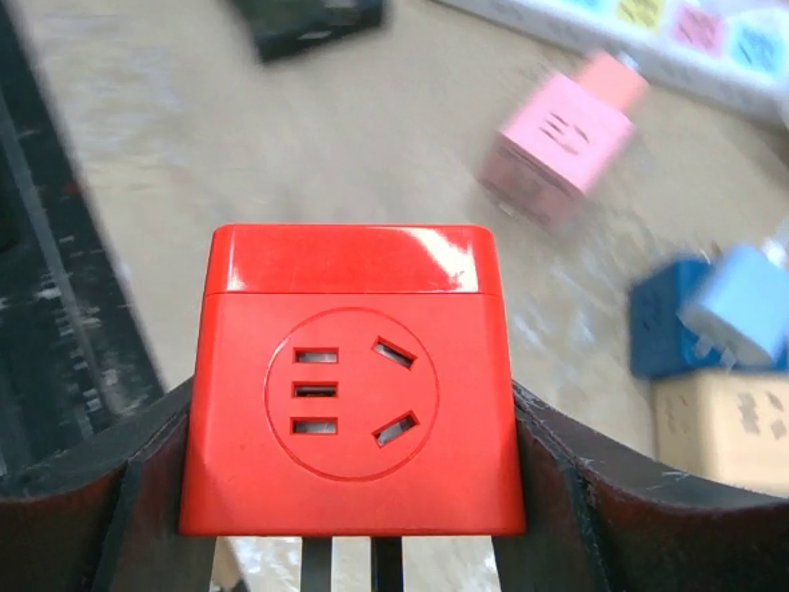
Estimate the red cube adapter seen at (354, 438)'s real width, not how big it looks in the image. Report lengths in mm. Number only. 59
